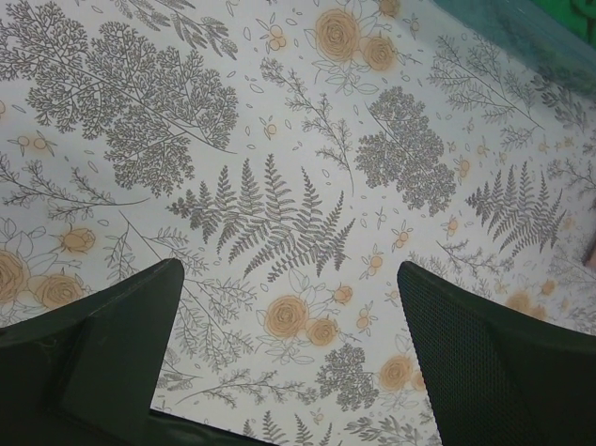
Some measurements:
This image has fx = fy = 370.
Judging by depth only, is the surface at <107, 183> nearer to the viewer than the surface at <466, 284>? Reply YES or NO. YES
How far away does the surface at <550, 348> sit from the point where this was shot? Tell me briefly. The depth is 0.07 meters.
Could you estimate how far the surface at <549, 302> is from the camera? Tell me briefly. Depth: 0.46 meters.
